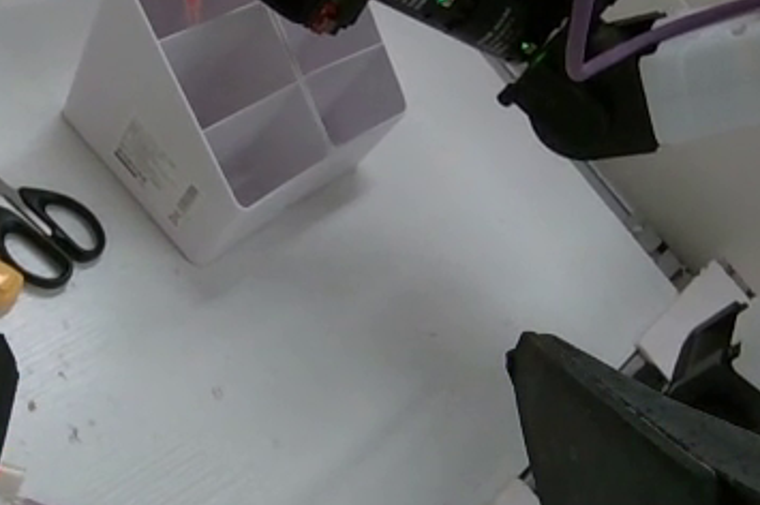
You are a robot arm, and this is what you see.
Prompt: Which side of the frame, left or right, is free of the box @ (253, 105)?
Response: right

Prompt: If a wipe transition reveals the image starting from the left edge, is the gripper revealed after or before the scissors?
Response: after

